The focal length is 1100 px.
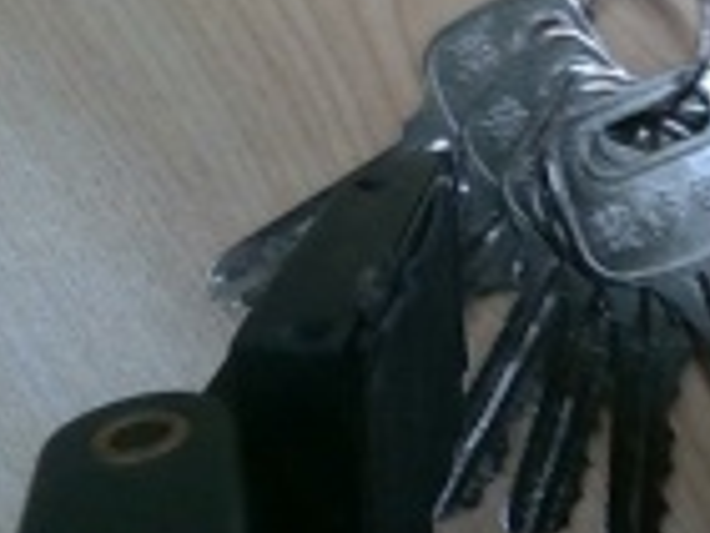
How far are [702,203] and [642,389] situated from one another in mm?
21

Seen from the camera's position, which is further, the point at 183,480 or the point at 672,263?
the point at 672,263

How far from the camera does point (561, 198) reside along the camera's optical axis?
11.6 centimetres

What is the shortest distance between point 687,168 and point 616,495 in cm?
3.7

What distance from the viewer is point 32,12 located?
144 mm

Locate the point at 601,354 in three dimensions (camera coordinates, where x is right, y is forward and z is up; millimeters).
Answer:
(27, 118, -10)

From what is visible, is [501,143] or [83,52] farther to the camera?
[83,52]

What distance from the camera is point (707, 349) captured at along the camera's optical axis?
0.376 feet

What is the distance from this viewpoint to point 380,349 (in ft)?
0.25

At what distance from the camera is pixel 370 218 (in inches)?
3.52

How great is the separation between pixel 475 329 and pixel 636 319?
0.062 ft

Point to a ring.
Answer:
(667,2)

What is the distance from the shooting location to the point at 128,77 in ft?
0.46

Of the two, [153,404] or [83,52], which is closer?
[153,404]

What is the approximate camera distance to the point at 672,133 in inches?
4.42

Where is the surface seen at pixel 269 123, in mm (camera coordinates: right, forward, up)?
(-9, 134, 17)

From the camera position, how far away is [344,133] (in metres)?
0.13
